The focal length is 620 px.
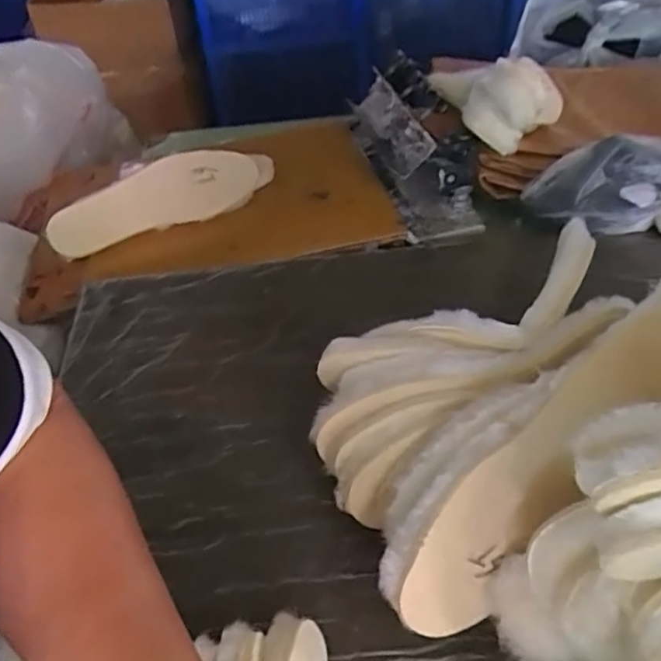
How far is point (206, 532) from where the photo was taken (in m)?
0.511

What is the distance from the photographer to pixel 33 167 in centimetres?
91.6

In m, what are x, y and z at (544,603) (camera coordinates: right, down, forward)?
(0.132, 0.167, 0.372)

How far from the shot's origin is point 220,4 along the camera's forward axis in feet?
6.786

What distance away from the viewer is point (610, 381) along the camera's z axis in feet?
1.427

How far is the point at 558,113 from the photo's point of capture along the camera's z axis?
933 millimetres

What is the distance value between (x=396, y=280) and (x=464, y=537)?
1.234 feet

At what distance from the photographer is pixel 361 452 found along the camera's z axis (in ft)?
1.548

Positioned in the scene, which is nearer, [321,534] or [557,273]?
[321,534]

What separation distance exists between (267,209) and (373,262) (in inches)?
8.88

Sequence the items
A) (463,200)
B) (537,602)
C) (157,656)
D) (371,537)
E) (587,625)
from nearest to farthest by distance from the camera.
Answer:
(157,656), (587,625), (537,602), (371,537), (463,200)

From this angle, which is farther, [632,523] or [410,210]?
[410,210]

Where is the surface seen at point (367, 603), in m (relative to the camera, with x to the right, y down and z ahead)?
(0.028, 0.206, 0.461)

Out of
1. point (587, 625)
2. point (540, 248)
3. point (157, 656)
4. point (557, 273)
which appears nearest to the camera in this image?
point (157, 656)

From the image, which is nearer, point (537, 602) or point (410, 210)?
point (537, 602)

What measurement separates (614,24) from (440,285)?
2.934ft

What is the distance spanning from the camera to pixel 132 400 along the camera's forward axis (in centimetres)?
60.2

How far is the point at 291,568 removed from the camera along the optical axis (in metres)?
0.480

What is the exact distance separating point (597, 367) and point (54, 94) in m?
0.895

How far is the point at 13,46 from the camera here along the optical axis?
965 mm

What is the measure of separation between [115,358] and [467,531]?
43.1 cm

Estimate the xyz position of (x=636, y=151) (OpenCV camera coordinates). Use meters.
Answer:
(0.351, -0.205, 0.701)

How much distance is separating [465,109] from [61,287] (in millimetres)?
545
